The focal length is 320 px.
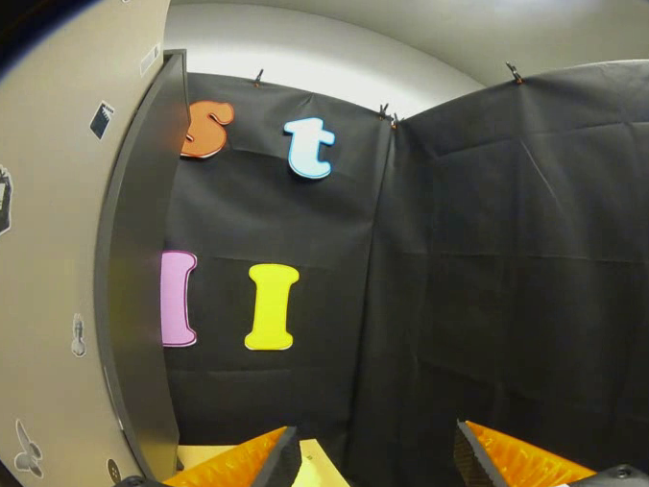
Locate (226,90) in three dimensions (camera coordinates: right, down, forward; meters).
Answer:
(-0.347, -0.589, 0.887)

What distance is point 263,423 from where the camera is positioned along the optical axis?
0.830 metres

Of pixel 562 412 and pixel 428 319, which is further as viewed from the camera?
pixel 428 319

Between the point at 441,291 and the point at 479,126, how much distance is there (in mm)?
560

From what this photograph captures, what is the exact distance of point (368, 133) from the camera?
108.6 centimetres

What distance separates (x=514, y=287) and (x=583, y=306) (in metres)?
0.174

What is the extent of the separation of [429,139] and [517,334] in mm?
736

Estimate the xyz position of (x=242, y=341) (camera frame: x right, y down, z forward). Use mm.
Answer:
(-250, 315, 848)

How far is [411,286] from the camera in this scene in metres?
0.868

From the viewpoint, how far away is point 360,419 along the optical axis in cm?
92.2

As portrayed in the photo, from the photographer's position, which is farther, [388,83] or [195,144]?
[388,83]

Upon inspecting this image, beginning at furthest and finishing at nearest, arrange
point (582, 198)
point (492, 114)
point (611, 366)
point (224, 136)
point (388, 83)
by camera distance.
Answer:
point (388, 83)
point (224, 136)
point (492, 114)
point (582, 198)
point (611, 366)

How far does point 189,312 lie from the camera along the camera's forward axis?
79.7 centimetres

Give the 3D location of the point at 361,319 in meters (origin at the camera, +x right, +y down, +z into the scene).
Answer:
(0.122, 0.289, 1.005)

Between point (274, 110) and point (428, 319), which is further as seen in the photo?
point (274, 110)

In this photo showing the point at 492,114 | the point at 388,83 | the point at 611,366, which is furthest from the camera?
the point at 388,83

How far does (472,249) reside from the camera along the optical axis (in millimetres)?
712

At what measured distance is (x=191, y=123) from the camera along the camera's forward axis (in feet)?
2.700

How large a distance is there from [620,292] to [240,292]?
0.936 meters

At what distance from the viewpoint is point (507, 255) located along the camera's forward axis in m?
0.622

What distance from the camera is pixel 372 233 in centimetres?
106.3

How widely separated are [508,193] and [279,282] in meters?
0.690

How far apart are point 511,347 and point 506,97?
30.42 inches
